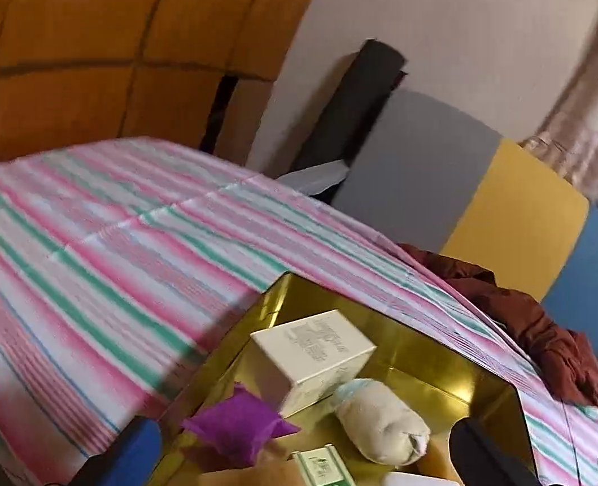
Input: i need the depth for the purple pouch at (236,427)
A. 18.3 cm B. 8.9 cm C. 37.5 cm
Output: A
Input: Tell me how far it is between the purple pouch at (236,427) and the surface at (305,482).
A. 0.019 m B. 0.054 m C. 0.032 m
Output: B
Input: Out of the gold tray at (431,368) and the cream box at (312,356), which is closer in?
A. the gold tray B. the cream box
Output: B
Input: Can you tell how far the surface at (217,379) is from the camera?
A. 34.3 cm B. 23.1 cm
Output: B
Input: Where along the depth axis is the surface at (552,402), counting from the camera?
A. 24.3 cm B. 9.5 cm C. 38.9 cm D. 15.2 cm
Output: C
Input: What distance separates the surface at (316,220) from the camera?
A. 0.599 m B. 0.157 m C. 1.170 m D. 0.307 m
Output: A
